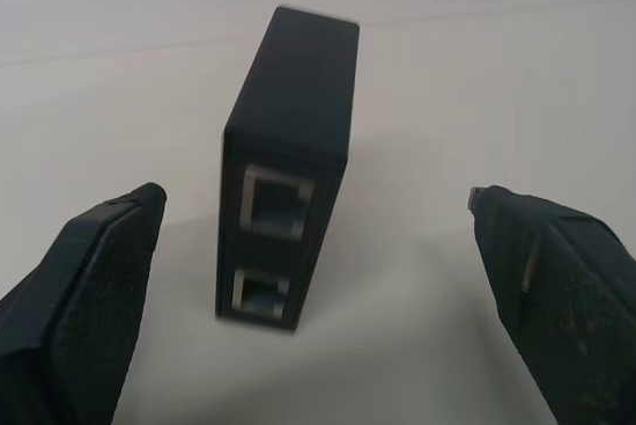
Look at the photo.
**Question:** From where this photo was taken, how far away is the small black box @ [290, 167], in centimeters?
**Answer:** approximately 7.6 cm

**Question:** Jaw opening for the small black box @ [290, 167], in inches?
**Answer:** approximately 0.8 in

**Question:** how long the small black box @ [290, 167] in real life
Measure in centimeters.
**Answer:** approximately 7.5 cm

